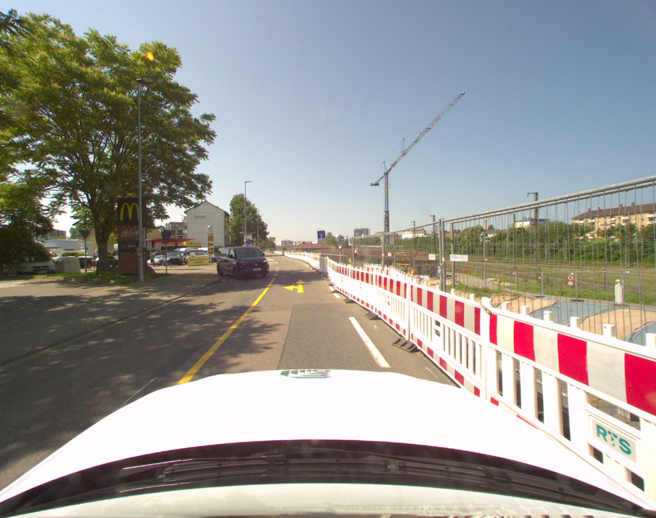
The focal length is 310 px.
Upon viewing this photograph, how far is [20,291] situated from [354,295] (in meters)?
13.7

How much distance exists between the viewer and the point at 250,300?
33.1 feet

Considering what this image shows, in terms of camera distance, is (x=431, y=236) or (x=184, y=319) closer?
(x=431, y=236)

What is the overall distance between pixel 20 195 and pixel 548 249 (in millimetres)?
19336

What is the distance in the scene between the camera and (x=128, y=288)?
40.8 ft

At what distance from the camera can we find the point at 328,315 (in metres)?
7.27

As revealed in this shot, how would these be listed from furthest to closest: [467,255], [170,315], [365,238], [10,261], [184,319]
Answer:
[10,261], [365,238], [170,315], [184,319], [467,255]

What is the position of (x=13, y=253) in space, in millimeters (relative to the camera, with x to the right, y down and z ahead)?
(-20155, -357, 17875)

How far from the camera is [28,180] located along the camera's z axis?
1598 cm

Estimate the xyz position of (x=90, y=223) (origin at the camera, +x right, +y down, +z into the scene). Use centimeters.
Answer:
(-1301, -193, 1563)

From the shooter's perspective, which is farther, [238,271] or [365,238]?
[238,271]

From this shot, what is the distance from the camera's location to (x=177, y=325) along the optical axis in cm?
654

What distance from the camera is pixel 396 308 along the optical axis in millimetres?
5596

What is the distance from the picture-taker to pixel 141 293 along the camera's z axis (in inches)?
438

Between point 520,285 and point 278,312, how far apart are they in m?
45.5

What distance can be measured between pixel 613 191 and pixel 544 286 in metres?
27.1

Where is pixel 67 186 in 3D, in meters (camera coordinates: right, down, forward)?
(-13.44, -3.66, 14.54)

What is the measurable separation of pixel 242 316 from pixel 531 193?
191 ft

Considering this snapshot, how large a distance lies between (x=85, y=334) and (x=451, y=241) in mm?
7262

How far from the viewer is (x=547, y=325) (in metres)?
18.9

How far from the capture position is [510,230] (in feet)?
11.1

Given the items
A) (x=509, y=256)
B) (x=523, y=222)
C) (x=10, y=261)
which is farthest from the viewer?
(x=10, y=261)

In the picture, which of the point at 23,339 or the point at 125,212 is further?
the point at 125,212
